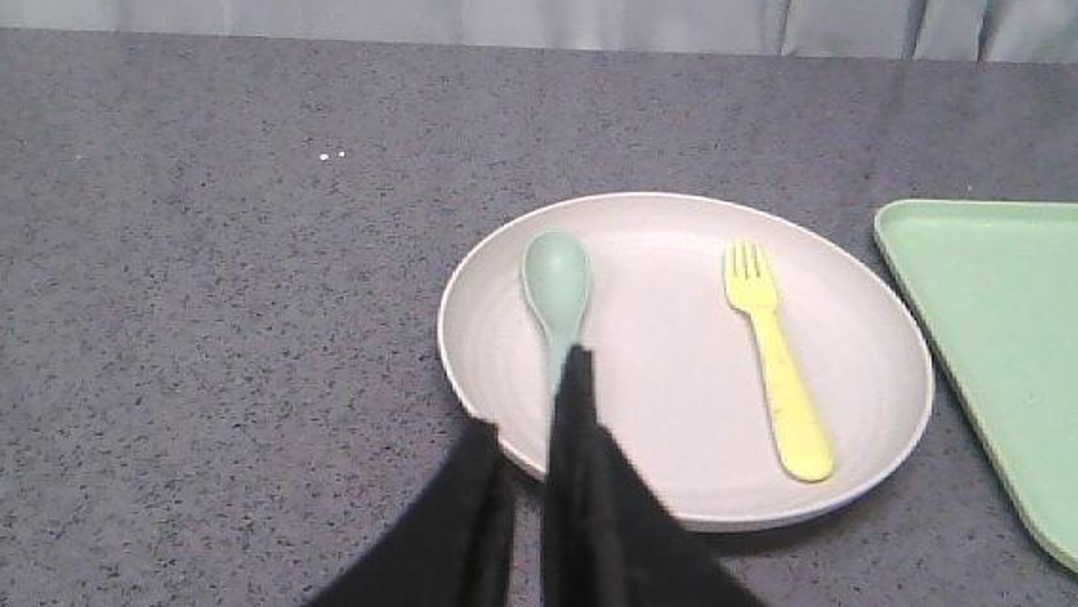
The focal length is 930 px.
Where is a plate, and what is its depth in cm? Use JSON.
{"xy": [673, 356], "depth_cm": 45.7}
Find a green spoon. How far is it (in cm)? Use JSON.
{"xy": [556, 271], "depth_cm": 47.7}
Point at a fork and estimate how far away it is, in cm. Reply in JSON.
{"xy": [801, 442], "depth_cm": 40.3}
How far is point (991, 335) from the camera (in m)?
0.482
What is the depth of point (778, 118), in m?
0.669
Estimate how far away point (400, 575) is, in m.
0.077
